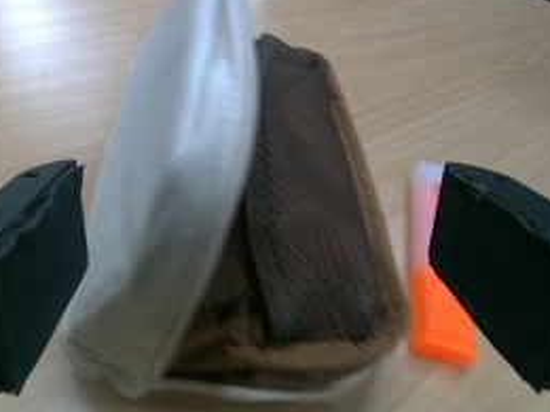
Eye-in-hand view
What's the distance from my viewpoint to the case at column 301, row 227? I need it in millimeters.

Approximately 180 millimeters.

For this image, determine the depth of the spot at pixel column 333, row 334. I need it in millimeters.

The camera is 156 millimeters from the spot at pixel column 333, row 334.

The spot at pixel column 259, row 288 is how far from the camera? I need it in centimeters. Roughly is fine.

It's about 16 centimeters away.

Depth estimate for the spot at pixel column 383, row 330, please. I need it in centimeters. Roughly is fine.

16 centimeters or so.

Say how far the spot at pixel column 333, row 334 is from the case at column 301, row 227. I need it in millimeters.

Roughly 43 millimeters in a straight line.

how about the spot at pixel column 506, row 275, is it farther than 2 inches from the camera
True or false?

true

